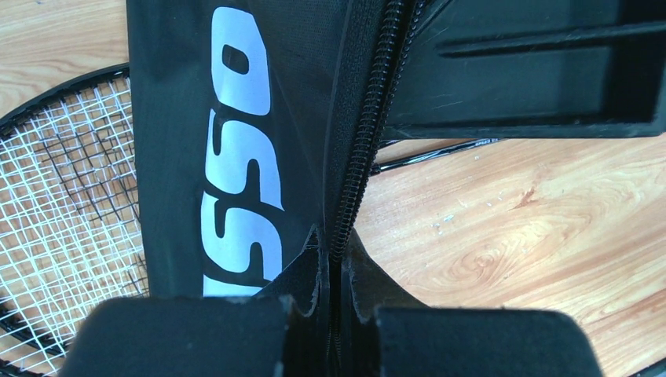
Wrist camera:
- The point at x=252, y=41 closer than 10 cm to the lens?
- no
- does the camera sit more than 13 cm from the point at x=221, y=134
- yes
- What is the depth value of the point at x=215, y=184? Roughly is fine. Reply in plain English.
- The z-distance from the camera to the point at x=215, y=184 is 22 cm.
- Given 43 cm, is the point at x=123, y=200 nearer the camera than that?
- yes
